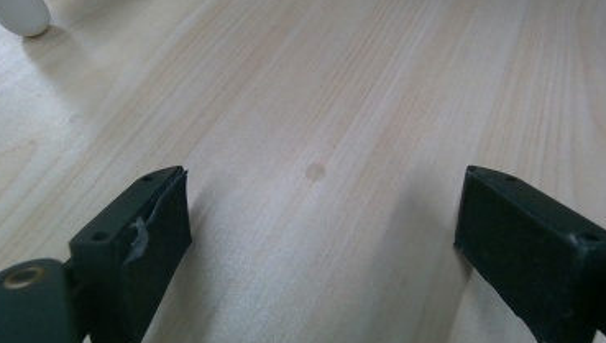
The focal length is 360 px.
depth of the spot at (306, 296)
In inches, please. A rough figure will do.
4 in.
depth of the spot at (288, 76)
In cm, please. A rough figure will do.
13 cm.
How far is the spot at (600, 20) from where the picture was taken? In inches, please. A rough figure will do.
6 in.
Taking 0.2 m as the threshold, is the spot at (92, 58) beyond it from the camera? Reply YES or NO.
NO.
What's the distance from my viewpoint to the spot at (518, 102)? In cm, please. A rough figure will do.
13 cm.
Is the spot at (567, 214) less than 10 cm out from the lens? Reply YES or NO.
YES.
